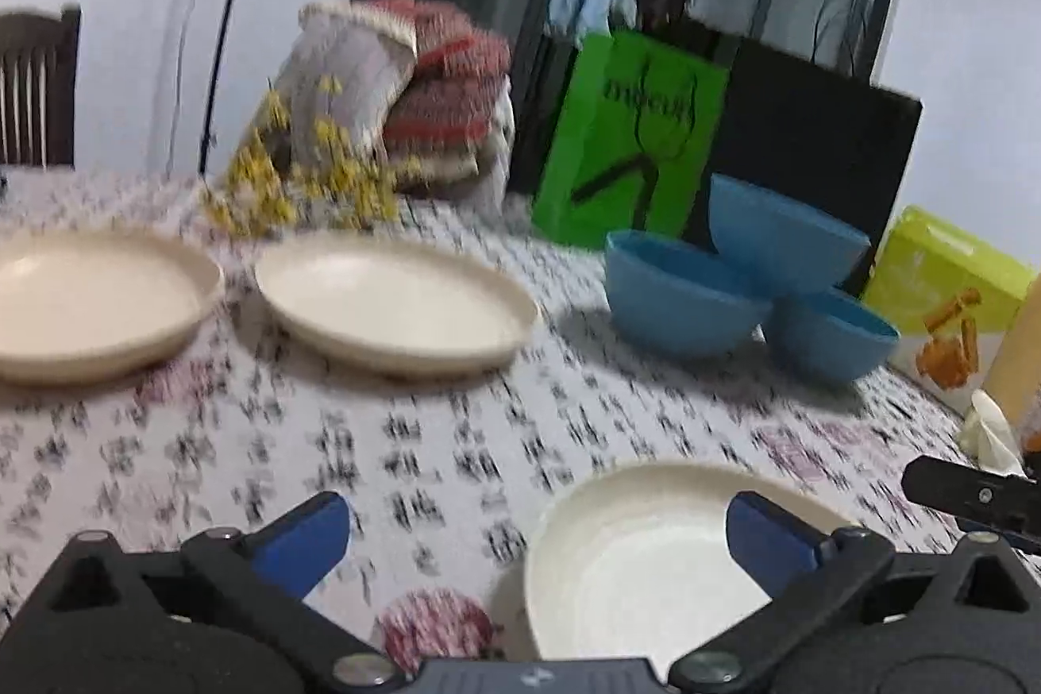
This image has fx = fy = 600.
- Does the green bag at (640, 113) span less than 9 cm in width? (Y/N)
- N
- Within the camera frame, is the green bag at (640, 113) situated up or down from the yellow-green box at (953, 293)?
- up
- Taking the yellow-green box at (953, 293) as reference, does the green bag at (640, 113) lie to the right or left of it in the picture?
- left
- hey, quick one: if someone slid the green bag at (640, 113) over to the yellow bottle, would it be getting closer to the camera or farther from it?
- closer
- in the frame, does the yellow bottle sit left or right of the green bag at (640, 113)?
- right
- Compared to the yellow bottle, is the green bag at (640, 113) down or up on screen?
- up
